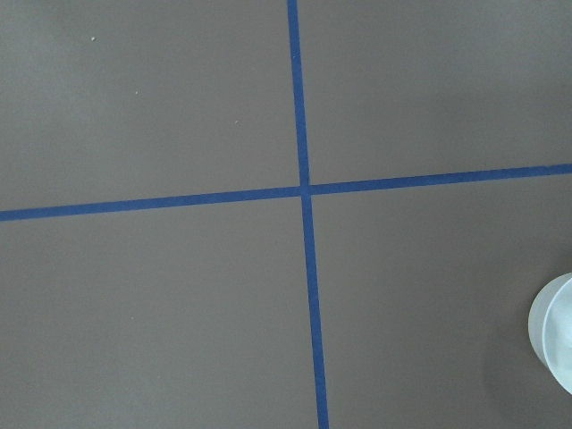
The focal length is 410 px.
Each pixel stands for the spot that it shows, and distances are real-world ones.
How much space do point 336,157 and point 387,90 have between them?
8.7 centimetres

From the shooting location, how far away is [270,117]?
424mm

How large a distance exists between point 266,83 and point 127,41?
0.500 feet

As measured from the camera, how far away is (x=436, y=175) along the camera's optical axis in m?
0.42

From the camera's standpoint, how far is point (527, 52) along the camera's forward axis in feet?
1.39

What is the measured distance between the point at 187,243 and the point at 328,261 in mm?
143

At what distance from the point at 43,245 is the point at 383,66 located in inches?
15.43

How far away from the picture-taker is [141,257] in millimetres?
418

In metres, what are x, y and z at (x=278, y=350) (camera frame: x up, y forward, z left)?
(-0.133, 0.410, 0.007)

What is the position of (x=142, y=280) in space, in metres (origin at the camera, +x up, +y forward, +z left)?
(-0.064, 0.416, 0.144)

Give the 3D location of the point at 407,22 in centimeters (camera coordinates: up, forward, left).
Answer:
(20.0, 42.8, -12.6)

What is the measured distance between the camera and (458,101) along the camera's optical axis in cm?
42.2

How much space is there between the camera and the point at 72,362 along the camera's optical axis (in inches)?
16.25

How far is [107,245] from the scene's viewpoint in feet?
1.38

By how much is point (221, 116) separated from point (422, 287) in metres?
0.27

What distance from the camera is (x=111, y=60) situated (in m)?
0.43

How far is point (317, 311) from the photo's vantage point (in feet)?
1.34

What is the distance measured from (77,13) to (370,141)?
33.4 cm
